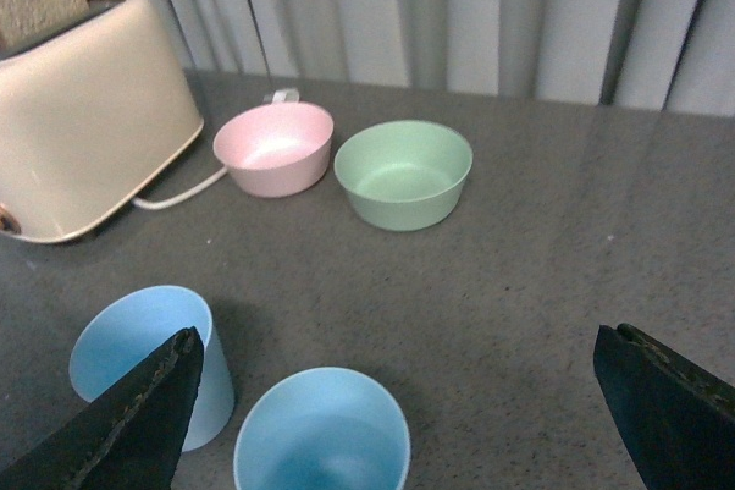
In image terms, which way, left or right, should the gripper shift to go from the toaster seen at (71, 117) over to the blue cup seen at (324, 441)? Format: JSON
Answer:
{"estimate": "right"}
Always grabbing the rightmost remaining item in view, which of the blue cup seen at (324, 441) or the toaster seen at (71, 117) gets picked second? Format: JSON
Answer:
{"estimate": "the toaster"}
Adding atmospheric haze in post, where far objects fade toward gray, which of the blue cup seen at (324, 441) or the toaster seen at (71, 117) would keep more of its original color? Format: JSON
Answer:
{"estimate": "the blue cup"}
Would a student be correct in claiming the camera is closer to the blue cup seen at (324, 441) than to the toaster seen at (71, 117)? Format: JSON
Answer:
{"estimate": "yes"}
